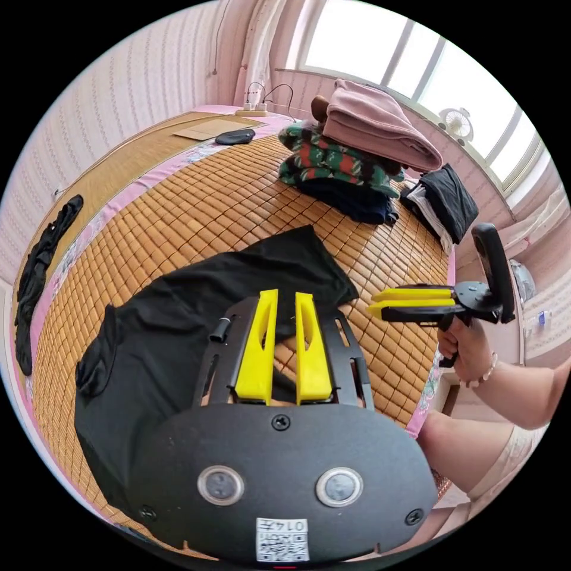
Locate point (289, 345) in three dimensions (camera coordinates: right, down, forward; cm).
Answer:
(0.1, 10.1, 29.9)

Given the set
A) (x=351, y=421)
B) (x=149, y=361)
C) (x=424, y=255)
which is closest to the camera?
(x=351, y=421)

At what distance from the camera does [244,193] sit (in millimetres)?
463

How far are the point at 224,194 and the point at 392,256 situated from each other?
0.56 m

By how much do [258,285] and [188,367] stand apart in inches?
8.57

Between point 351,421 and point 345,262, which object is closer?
point 351,421

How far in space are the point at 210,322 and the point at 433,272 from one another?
70.3 cm

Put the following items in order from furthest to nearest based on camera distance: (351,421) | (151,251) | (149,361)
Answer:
(151,251) > (149,361) > (351,421)

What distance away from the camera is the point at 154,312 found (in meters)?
0.28

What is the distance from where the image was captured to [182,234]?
0.38 meters

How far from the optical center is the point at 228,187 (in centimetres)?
46.7

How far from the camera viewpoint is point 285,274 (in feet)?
1.20

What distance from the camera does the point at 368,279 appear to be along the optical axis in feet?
1.32

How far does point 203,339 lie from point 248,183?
1.621ft

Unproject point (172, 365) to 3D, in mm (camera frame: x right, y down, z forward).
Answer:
(-224, 144, 258)

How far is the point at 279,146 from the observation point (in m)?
0.64

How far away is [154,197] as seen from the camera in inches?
16.39

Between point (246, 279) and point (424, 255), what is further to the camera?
point (424, 255)

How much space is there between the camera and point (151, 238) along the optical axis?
358 millimetres

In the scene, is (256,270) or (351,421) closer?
(351,421)

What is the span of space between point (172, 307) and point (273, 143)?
0.87 m

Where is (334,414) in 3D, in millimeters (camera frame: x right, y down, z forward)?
(16, 43, 48)

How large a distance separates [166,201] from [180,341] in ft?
1.49
